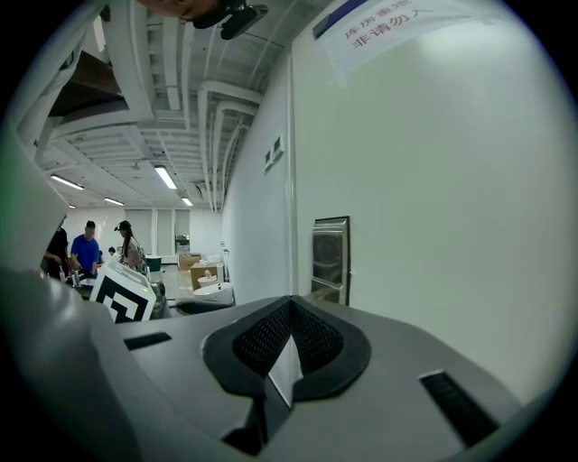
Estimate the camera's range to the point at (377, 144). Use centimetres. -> Somewhere near 14.5 centimetres.
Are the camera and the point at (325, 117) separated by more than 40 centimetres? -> Nope.
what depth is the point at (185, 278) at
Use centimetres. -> I'd estimate 341.2 centimetres.
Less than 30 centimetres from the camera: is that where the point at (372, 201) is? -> Yep.
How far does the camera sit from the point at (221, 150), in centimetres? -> 171.8 centimetres.
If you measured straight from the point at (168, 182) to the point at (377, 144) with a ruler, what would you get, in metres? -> About 3.551 metres, straight-line.
